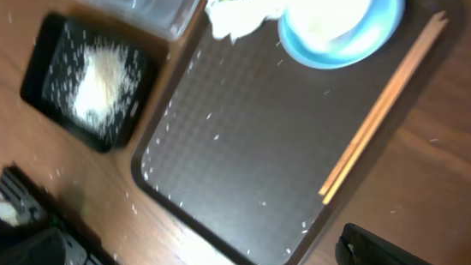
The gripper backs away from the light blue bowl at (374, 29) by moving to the left.
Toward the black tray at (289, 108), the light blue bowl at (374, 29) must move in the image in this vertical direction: down.
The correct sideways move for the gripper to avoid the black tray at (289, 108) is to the left.
